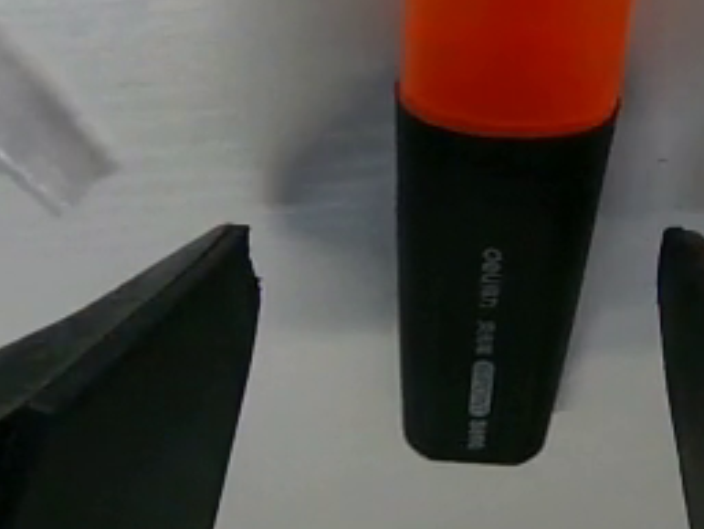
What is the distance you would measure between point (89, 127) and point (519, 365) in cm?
7.0

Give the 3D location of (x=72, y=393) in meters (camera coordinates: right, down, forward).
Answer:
(-0.023, 0.010, 0.095)

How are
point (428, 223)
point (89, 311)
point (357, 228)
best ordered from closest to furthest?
1. point (89, 311)
2. point (428, 223)
3. point (357, 228)

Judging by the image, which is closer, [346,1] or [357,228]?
[346,1]

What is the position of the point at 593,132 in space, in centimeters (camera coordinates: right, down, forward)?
(2.9, -1.6, 12.6)

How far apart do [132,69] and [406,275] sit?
0.152 feet

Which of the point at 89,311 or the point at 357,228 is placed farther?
the point at 357,228

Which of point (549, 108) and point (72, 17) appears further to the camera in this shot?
point (72, 17)

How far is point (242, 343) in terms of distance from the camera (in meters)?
0.15

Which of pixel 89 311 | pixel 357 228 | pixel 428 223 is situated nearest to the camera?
pixel 89 311

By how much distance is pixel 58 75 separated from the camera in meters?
0.15

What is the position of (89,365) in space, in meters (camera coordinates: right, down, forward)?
(-0.023, 0.009, 0.100)

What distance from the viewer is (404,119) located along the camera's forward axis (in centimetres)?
13.1

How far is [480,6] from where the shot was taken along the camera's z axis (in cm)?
11.3

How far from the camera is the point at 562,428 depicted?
0.19 metres

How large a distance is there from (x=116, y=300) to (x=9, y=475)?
39 mm

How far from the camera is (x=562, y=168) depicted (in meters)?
0.13

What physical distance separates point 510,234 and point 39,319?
0.280 feet

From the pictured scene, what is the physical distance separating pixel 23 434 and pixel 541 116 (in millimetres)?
65

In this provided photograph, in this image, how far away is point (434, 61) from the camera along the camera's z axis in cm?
12.1

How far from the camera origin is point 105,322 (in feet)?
0.37

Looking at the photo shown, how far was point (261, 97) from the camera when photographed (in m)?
0.15

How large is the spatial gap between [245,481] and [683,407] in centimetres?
10.1
